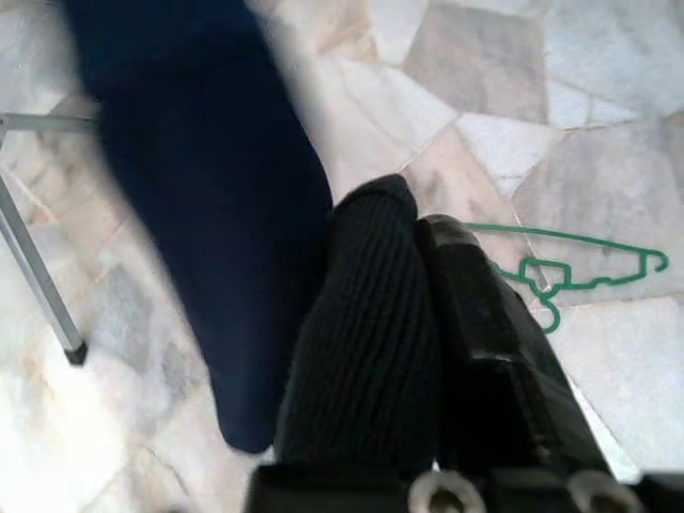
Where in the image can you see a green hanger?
(577,267)

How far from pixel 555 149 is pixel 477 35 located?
0.298 m

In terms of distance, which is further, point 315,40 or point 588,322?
point 315,40

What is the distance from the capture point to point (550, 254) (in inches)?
28.22

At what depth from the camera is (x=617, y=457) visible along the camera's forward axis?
612 millimetres

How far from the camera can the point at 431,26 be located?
90.7cm

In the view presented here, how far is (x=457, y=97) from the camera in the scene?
0.842m

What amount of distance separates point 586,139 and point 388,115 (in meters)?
0.365

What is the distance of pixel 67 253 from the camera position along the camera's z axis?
2.643 ft

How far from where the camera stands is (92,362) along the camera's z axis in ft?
2.394

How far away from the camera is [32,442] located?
695 mm

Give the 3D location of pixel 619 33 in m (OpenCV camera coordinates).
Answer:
(0.551, -0.435, 0.863)

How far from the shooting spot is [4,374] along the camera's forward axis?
2.421 feet

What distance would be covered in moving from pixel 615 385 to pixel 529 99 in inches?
20.71

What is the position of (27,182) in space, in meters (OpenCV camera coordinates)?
(-0.635, -0.139, 0.864)

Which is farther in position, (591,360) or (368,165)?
(368,165)

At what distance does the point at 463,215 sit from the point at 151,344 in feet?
1.902

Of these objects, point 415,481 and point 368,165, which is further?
point 368,165
